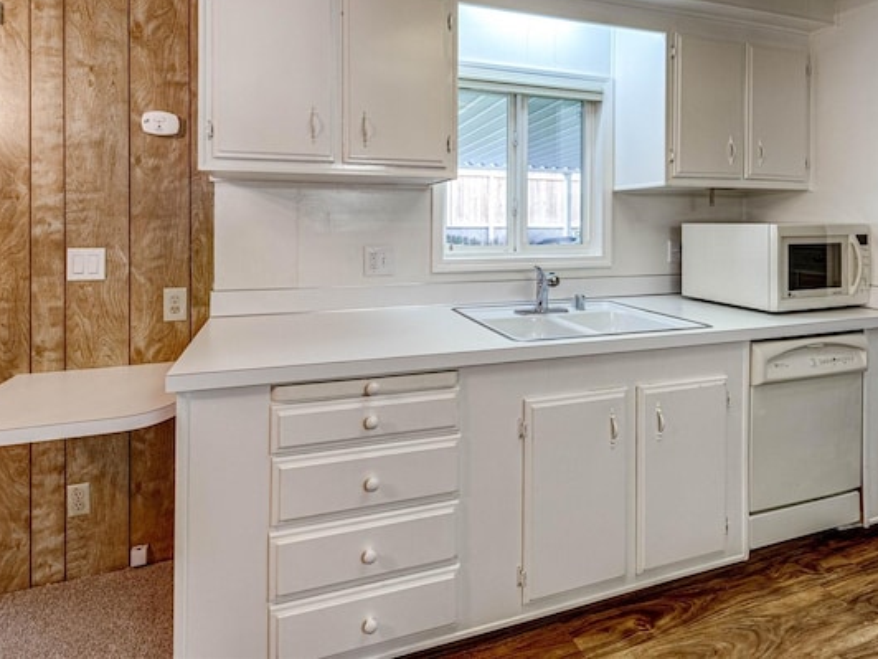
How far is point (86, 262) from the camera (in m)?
2.064
